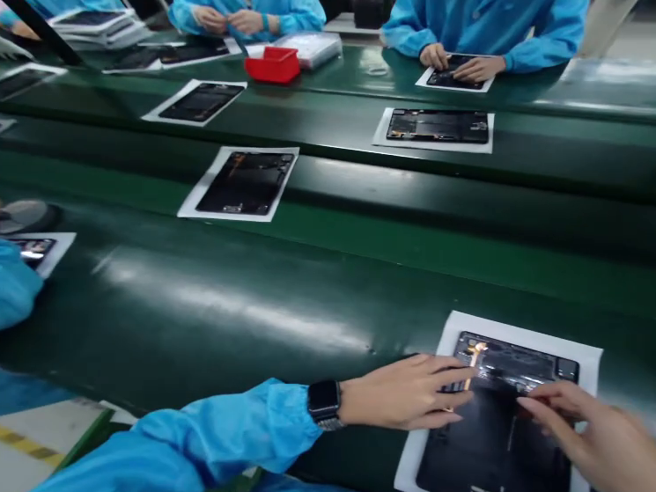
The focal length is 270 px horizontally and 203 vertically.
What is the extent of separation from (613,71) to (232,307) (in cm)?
119.3

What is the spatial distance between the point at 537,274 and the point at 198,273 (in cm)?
57.8

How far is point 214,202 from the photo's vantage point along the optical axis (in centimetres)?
60.7

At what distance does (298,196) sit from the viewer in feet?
1.907

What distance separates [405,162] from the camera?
59.6cm

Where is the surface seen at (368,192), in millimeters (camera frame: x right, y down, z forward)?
(83, -143, 558)

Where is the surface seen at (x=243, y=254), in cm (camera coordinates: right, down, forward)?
(-15.0, 2.0, 51.4)

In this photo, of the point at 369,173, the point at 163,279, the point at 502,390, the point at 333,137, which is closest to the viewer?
the point at 502,390

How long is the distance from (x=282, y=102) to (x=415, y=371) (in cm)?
88.5

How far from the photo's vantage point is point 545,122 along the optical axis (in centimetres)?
60.6

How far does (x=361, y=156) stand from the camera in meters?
0.630

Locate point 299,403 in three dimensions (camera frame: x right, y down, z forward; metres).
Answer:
(-0.032, 0.236, 0.296)

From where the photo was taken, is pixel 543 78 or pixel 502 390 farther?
pixel 543 78

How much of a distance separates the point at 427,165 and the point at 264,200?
0.357 metres

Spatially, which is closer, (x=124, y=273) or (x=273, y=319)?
(x=273, y=319)

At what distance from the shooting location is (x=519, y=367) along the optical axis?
1.063 ft

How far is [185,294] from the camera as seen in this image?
0.484m

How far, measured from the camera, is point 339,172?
0.605 meters

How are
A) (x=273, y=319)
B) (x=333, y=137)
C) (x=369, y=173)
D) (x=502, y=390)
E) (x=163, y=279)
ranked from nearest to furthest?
(x=502, y=390), (x=273, y=319), (x=163, y=279), (x=369, y=173), (x=333, y=137)

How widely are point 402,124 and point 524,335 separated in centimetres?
64.9

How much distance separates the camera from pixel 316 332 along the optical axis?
0.402 metres

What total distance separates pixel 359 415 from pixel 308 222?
1.329 feet

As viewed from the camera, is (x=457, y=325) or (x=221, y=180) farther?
(x=221, y=180)
